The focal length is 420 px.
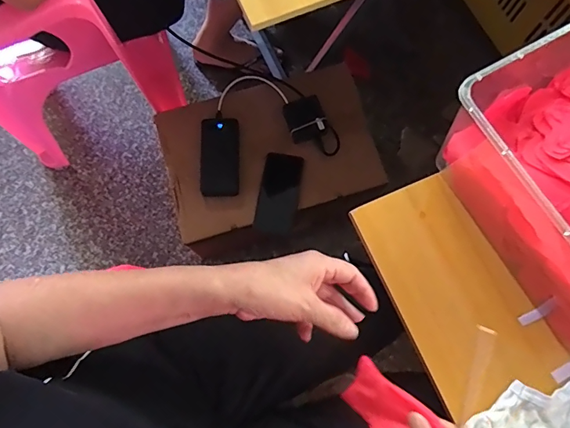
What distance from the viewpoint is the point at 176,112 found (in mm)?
846

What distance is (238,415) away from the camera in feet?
1.60

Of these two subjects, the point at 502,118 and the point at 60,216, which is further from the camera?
the point at 60,216

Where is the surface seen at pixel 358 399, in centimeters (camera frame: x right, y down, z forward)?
(6.6, 16.9, 38.9)

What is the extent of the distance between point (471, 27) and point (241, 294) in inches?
43.23

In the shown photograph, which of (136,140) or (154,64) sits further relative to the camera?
(136,140)

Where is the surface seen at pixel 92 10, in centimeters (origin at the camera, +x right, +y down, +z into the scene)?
(-27.7, -29.3, 58.7)

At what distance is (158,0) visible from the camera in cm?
71.8

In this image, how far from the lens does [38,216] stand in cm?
98.5

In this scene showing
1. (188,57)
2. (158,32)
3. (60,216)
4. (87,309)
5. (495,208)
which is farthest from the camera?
(188,57)

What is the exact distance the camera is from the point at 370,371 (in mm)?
389

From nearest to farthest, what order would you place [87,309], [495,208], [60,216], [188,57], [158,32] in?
[87,309] → [495,208] → [158,32] → [60,216] → [188,57]

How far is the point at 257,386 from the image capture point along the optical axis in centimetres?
49.4

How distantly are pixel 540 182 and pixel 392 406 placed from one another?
0.893 feet

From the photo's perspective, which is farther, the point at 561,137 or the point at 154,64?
the point at 154,64

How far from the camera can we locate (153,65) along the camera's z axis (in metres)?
0.80

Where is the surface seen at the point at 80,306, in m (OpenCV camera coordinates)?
(-0.170, 0.076, 0.345)

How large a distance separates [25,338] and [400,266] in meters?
0.36

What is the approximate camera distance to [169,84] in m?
0.87

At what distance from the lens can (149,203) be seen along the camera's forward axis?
994 mm

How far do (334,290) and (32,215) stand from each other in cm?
87.0

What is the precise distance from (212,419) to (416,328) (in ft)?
0.76

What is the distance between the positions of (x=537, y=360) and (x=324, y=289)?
24.3 centimetres
